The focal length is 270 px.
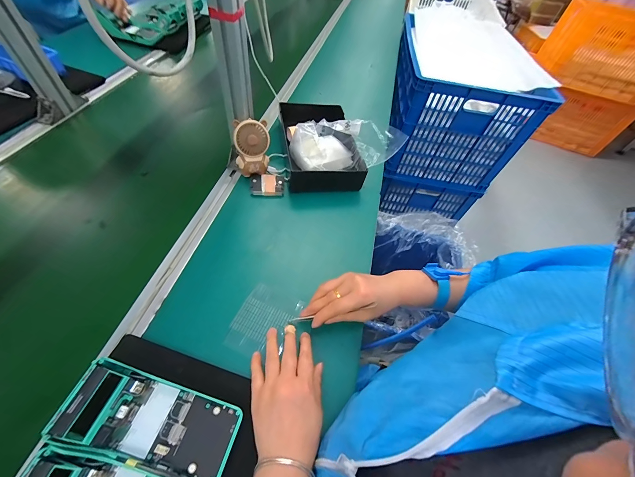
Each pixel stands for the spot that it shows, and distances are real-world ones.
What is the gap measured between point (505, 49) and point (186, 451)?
5.069 feet

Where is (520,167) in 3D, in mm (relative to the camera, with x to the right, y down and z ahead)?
(1612, -564, 2137)

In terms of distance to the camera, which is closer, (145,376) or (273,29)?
(145,376)

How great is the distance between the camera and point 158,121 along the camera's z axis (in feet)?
2.062

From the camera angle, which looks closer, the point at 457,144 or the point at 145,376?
the point at 145,376

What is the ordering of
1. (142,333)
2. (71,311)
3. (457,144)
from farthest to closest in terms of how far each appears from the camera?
(457,144) > (71,311) > (142,333)

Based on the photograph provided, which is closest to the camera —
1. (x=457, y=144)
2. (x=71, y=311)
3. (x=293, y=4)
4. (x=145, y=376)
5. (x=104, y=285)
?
(x=145, y=376)

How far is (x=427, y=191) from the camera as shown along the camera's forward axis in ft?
3.968

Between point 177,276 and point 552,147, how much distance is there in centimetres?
274.4

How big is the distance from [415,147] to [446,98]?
0.190 m

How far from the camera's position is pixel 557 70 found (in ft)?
6.105

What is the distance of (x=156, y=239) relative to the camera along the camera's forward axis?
0.652 m

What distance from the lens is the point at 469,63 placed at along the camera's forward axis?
1141 mm

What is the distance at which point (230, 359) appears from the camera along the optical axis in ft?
1.205

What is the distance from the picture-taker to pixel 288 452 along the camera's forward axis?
0.273 m

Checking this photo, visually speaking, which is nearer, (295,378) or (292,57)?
(295,378)

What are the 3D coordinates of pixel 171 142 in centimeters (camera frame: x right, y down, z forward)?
(-35.8, -23.5, 66.1)

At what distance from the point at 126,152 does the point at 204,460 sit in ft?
2.005

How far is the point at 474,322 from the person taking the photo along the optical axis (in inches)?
10.54

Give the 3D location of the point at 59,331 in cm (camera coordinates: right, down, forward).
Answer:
(-46.3, 16.7, 48.4)

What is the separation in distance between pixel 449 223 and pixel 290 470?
2.548ft

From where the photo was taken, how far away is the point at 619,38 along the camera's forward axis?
1.671 meters

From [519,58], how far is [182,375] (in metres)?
1.428
